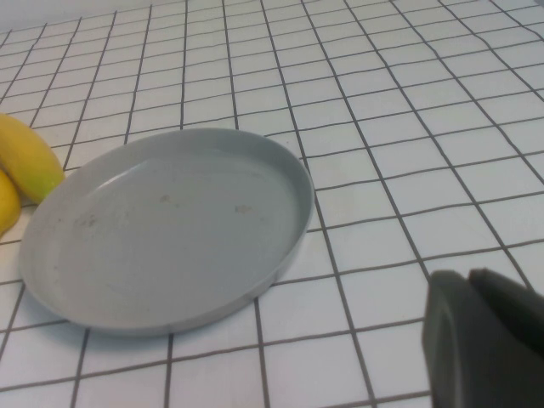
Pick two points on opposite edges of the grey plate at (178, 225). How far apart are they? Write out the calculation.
Actual span ≈ 18.5 cm
Edges: (25, 281), (311, 186)
Span in the image = √((311 - 25)² + (281 - 186)²) = 301 px
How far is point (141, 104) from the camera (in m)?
0.494
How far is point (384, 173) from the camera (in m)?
0.365
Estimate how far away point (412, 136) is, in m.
0.395
